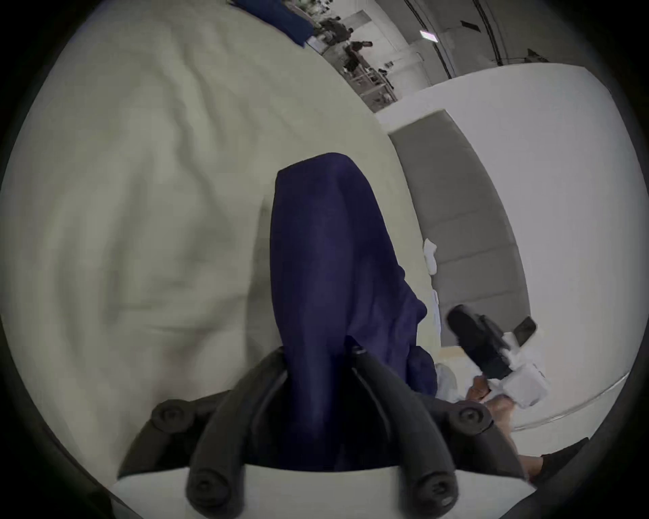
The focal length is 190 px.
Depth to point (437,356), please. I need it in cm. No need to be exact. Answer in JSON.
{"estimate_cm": 58}
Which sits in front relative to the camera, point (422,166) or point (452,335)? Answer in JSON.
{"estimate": "point (452,335)"}
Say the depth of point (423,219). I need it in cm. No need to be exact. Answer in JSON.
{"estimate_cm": 73}
